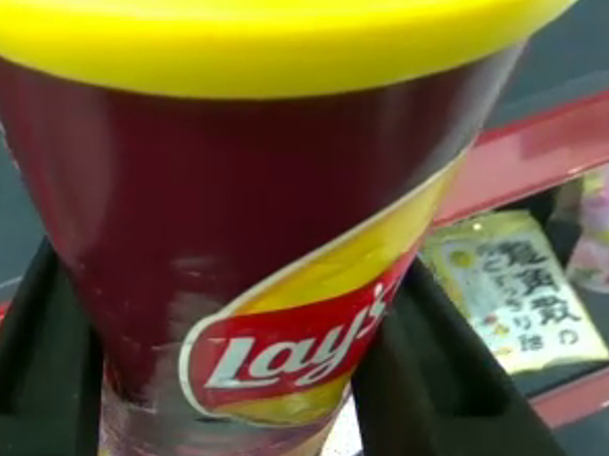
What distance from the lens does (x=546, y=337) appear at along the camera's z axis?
730 mm

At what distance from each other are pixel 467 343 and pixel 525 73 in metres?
0.308

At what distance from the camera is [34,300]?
8.8 centimetres

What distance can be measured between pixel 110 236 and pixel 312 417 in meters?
0.048

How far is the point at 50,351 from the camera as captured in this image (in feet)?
0.270

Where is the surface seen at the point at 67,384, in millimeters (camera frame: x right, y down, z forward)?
(-29, 19, 78)

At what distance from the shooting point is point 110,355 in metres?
0.085

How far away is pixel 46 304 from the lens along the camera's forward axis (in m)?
0.089

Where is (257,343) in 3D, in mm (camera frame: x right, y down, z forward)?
(-5, 13, 73)

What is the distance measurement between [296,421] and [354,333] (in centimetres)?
2.1

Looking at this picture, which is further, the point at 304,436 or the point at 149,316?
the point at 304,436

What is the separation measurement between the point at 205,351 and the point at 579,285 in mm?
784

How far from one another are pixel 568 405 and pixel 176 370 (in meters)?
0.734

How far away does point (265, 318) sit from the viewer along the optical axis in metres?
0.069

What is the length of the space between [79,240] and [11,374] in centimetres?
2.7

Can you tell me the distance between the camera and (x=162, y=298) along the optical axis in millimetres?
66

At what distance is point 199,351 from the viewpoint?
0.241ft

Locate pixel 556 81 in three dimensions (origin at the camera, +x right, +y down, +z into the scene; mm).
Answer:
(122, -72, 366)

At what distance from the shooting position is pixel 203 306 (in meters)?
0.067
